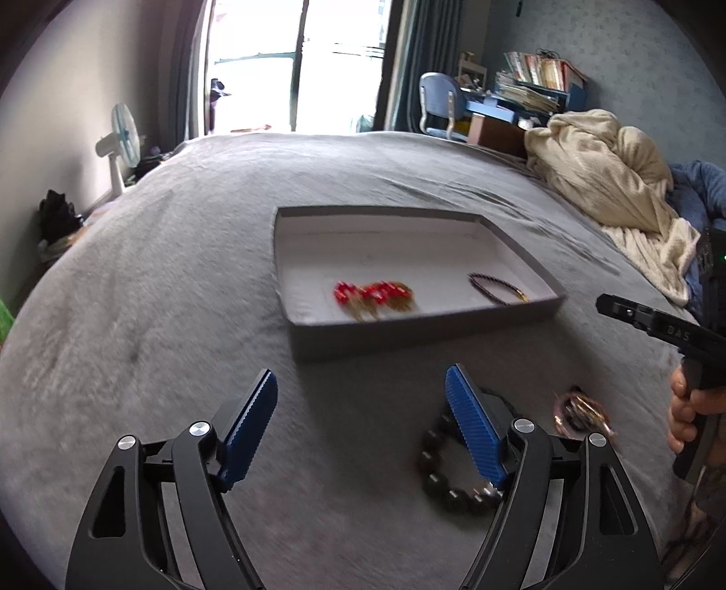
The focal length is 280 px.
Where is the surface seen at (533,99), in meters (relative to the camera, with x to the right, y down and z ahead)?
(0.852, -1.004, 0.931)

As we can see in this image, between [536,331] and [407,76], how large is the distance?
2390 mm

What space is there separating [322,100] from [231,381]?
2.747 metres

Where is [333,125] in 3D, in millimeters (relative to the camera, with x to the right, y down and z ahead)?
(-288, -1671, 2302)

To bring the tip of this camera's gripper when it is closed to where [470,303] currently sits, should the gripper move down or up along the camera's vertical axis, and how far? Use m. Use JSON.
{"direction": "up", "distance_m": 0.031}

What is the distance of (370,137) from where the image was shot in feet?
2.914

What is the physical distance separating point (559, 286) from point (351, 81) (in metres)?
2.658

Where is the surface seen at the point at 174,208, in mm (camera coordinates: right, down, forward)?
(-290, -139, 340)

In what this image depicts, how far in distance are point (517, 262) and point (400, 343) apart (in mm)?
229

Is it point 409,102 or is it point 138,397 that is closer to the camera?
point 138,397

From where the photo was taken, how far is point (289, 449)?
136 mm

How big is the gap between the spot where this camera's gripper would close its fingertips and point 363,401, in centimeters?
4.7

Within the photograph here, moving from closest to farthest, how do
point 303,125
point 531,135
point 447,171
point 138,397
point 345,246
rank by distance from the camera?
point 138,397 < point 345,246 < point 447,171 < point 531,135 < point 303,125

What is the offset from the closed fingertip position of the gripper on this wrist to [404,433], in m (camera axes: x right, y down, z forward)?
(0.025, 0.045, 0.023)

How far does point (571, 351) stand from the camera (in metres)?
0.229

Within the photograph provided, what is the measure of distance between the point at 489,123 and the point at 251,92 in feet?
7.549

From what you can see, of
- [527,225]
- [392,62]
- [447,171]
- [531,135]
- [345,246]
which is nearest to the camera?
[345,246]

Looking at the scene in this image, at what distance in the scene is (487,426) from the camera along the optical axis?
7.3 centimetres

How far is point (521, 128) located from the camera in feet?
3.359

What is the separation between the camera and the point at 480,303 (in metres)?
0.268

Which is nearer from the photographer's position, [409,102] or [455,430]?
[455,430]

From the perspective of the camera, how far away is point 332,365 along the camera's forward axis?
7.31 inches

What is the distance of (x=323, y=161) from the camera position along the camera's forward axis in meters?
0.590

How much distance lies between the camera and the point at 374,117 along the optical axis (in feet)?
7.138

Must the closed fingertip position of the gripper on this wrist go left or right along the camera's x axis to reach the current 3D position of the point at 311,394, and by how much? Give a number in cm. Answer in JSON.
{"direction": "left", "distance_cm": 3.2}

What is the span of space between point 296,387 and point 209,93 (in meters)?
2.854

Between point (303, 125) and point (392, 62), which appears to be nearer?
point (392, 62)
